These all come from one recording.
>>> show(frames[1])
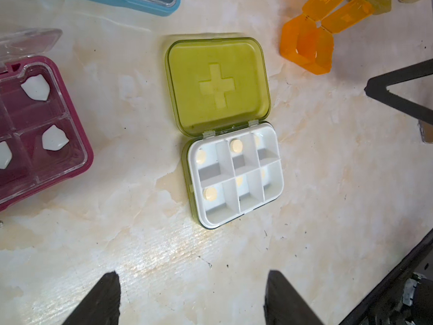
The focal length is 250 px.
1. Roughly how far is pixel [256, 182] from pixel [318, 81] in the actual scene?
15 centimetres or so.
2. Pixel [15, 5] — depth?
13 centimetres, roughly.
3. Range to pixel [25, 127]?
Somewhere near 13 centimetres.
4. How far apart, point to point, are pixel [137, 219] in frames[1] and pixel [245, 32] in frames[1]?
Approximately 18 centimetres.
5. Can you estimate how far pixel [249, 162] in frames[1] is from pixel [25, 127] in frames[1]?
roughly 17 centimetres
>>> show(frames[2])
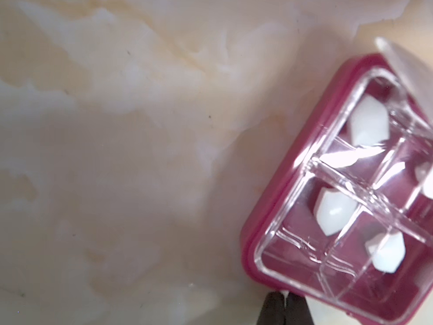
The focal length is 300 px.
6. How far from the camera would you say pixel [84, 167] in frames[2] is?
That's 9 centimetres.
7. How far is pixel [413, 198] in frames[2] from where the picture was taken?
Its depth is about 9 centimetres.
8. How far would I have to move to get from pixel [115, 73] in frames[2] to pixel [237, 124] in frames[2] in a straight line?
Around 3 centimetres, point to point.
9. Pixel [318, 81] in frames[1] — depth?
Somewhere near 30 centimetres.
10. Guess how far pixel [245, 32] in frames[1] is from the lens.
Roughly 24 centimetres from the viewpoint.
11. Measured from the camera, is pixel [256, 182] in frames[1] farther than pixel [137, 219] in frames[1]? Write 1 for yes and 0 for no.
1
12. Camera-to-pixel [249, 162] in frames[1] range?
I'd say 22 centimetres.
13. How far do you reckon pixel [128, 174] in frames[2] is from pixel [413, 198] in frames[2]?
Just about 9 centimetres.
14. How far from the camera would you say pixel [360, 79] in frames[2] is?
I'd estimate 8 centimetres.
